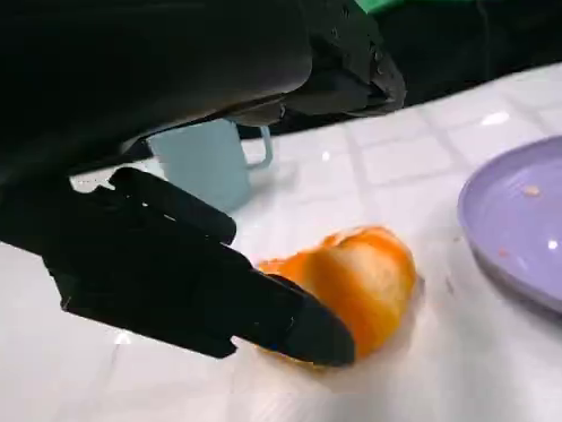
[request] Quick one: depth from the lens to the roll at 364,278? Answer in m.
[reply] 0.228
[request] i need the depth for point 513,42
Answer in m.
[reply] 0.660
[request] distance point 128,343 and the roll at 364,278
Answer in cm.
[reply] 16.7
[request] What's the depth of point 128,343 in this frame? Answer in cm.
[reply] 30.0
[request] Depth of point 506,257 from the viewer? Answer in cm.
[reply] 26.2
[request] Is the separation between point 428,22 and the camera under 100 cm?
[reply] Yes
